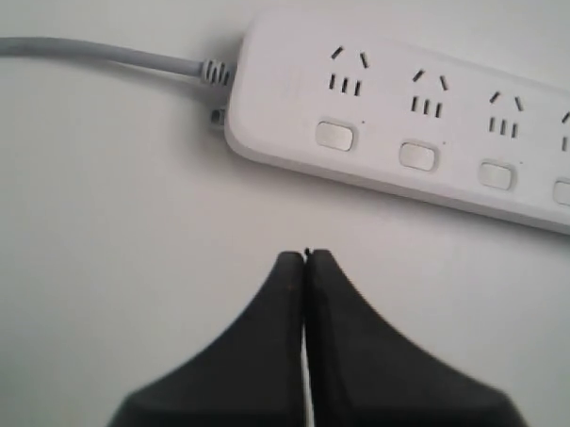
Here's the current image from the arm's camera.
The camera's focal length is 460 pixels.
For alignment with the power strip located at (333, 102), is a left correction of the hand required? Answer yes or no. no
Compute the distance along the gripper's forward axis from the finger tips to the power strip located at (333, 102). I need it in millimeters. 111 millimeters
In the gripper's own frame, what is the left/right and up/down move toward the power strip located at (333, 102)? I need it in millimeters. right 14 millimeters, up 30 millimeters
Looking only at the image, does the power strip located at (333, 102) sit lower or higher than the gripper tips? higher
